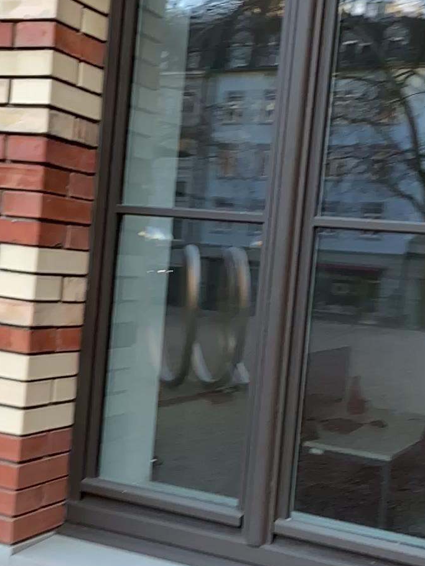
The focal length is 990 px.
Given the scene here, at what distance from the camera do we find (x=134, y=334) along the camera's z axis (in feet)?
10.1

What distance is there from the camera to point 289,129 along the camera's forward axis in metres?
2.47

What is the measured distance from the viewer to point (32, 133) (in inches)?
101

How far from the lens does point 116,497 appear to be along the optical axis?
2.70 m

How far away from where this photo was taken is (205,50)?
189 inches

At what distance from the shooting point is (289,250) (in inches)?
97.4

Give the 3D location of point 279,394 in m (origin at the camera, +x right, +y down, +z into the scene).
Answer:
(0.17, 0.28, 2.45)

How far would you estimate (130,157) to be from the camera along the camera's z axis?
2945 millimetres

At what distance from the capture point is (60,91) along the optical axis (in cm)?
254

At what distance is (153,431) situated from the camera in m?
3.24
